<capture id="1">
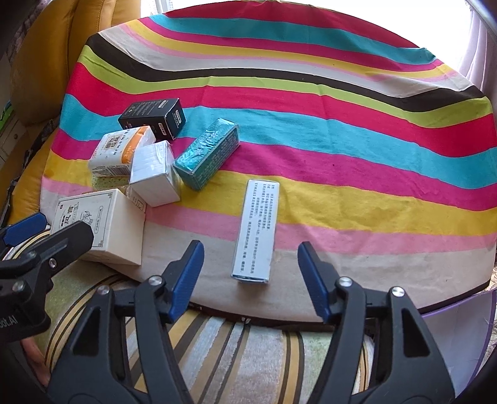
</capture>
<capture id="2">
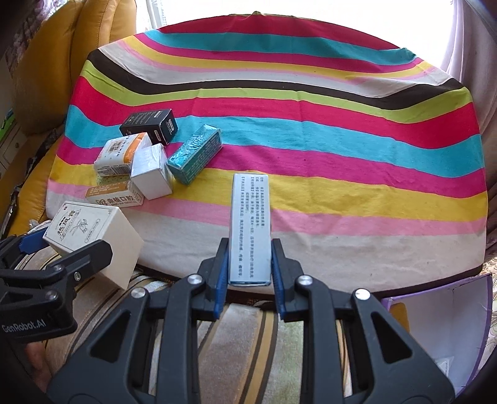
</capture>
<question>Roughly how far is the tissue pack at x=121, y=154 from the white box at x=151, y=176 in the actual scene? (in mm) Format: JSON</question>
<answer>{"estimate_mm": 61}</answer>
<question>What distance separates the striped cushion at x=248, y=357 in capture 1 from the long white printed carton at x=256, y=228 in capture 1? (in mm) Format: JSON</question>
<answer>{"estimate_mm": 92}</answer>
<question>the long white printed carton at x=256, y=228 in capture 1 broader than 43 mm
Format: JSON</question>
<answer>{"estimate": false}</answer>
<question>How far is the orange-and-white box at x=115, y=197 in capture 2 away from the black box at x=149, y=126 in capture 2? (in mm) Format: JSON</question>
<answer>{"estimate_mm": 106}</answer>
